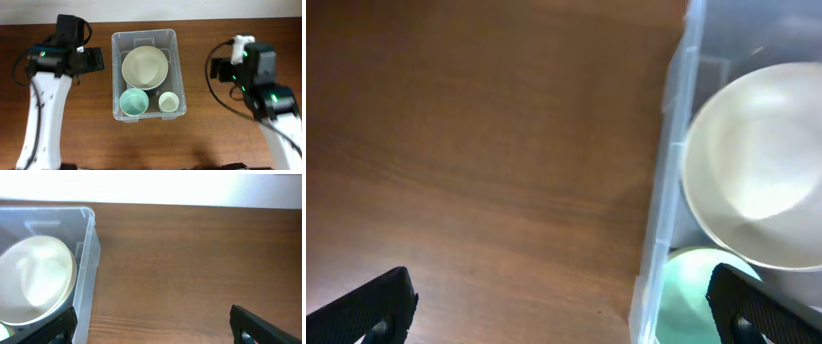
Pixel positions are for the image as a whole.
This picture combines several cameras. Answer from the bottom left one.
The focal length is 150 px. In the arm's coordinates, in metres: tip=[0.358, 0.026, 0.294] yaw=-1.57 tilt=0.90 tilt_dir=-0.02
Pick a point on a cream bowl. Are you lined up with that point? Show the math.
Cream bowl: pixel (35, 276)
Spot straight below the gripper: (146, 331)
Gap right in the picture: about -0.294 m
Gap up in the picture: about 0.125 m
Picture right, in the arm's axes = (cos(yaw), sin(yaw)) = (cos(-1.57), sin(-1.57)) = (0.001, -1.000)
Picture up, in the arm's axes = (-sin(yaw), cos(yaw)) = (1.000, 0.001)
Move = gap right * picture right + gap up * picture up = -0.294 * (0.001, -1.000) + 0.125 * (1.000, 0.001) = (0.125, 0.294) m
Goal = tip + move = (0.358, 0.026) + (0.125, 0.294) = (0.483, 0.320) m
Distance to move = sqrt(0.125^2 + 0.294^2) = 0.319 m
Lined up (within 0.02 m)? 0.319 >= 0.02, so no
